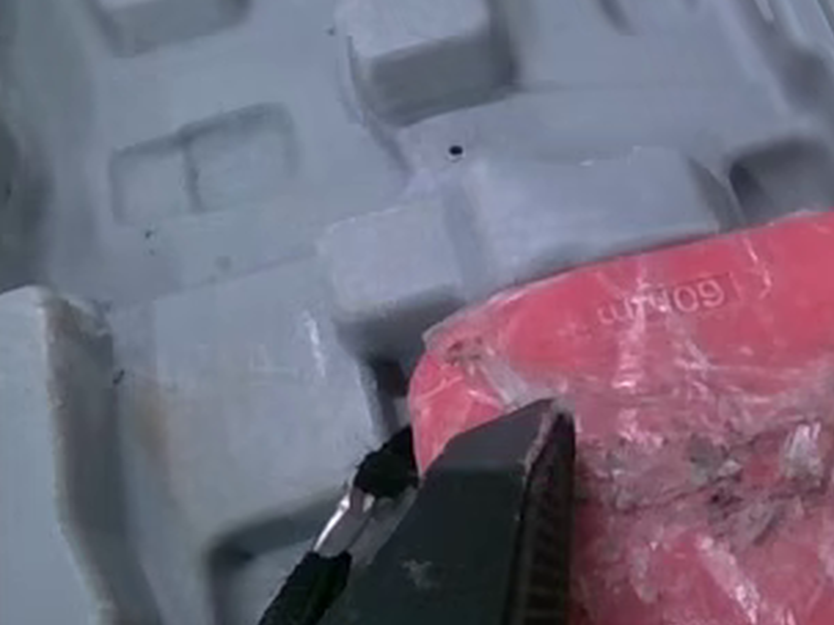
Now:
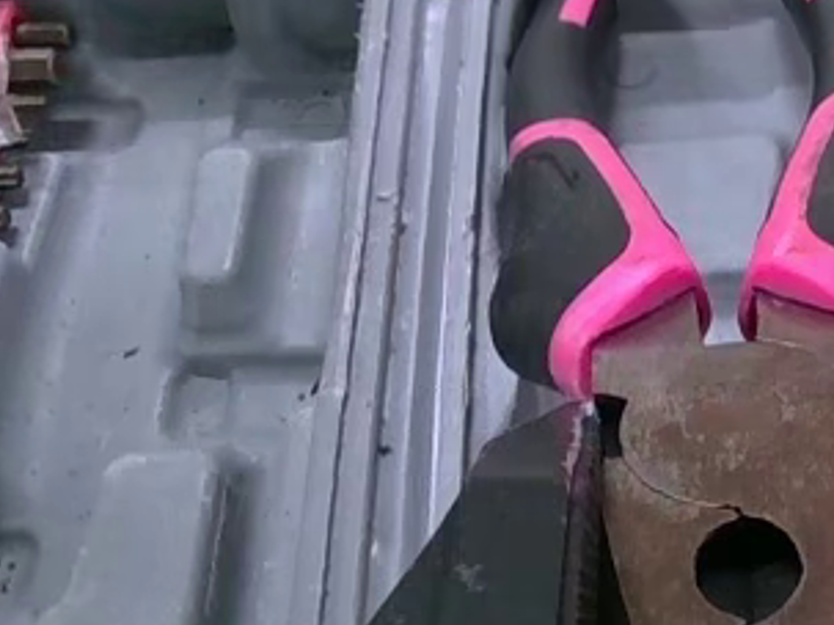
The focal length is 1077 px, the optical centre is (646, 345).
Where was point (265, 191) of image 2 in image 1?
out of view
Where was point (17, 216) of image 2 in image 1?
out of view
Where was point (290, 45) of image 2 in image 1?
out of view
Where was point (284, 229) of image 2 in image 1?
out of view
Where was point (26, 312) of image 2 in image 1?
out of view
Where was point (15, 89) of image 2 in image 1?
out of view
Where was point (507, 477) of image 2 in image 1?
on the gripper
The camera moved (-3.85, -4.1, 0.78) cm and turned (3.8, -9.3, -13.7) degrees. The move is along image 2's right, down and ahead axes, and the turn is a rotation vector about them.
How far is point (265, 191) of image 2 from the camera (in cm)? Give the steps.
In image 1: out of view, so can't triangulate
Estimated depth ≈ 16.8 cm
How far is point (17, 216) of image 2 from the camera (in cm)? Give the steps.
In image 1: out of view, so can't triangulate
Estimated depth ≈ 17.1 cm
